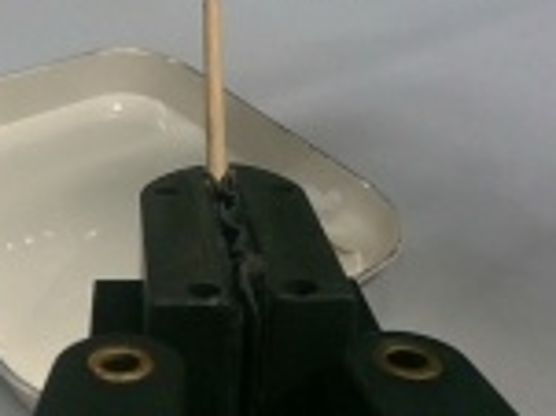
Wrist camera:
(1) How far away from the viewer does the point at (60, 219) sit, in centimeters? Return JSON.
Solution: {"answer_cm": 26.5}
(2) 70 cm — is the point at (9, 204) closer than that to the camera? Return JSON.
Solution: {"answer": true}
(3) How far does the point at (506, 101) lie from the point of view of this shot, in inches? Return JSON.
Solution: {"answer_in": 16.2}
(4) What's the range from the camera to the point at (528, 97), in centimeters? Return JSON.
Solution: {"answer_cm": 41.9}
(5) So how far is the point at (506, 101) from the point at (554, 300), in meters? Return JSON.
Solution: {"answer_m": 0.144}
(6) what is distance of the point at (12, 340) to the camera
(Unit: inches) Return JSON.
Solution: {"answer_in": 8.6}
